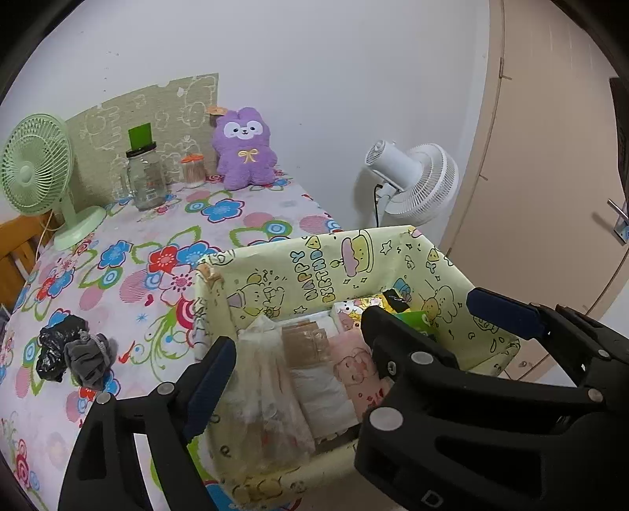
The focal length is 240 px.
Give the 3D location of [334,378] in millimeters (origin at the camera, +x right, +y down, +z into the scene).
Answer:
(12, 74, 162)

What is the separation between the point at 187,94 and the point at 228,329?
1.901 feet

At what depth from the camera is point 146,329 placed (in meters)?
0.216

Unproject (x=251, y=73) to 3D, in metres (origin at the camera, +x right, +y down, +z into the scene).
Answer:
(-0.164, -0.499, 0.428)

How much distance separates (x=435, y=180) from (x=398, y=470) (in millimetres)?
670

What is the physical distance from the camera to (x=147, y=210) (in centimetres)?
41.4

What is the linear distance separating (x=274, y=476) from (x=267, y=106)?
68.7 centimetres

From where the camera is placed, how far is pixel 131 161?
0.341 m

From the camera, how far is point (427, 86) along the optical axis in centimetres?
60.3

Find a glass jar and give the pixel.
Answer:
(145, 181)

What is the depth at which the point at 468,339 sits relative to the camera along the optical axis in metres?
0.161

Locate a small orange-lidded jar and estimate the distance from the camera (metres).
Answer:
(193, 168), 0.464 metres

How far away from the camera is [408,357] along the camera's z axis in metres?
0.064

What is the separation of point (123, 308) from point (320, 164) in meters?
0.649

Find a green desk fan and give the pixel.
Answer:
[35, 173]

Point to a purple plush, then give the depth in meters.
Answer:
(244, 149), 0.453 meters

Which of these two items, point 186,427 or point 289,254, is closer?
point 186,427

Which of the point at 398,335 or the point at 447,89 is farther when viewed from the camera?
the point at 447,89

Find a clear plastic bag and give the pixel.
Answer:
[267,373]

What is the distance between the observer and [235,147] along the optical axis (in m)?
0.448

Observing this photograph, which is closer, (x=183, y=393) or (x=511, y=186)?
(x=183, y=393)

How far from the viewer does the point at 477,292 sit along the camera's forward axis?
0.129m
